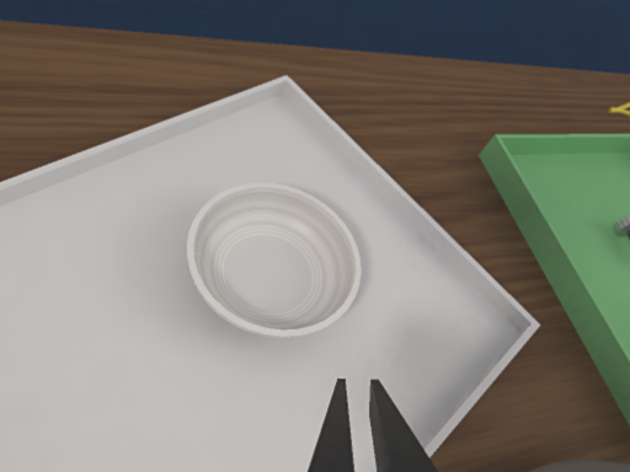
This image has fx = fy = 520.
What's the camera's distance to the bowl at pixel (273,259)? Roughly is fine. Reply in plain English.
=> The z-distance from the camera to the bowl at pixel (273,259) is 11 in.
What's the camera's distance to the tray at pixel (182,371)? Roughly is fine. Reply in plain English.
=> The z-distance from the camera to the tray at pixel (182,371) is 9 in.
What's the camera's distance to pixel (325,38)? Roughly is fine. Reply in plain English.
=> The z-distance from the camera to pixel (325,38) is 30 in.
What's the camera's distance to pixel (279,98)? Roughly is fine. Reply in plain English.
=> The z-distance from the camera to pixel (279,98) is 14 in.
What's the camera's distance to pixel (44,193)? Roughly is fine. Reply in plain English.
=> The z-distance from the camera to pixel (44,193) is 10 in.
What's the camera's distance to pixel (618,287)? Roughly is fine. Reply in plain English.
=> The z-distance from the camera to pixel (618,287) is 14 in.
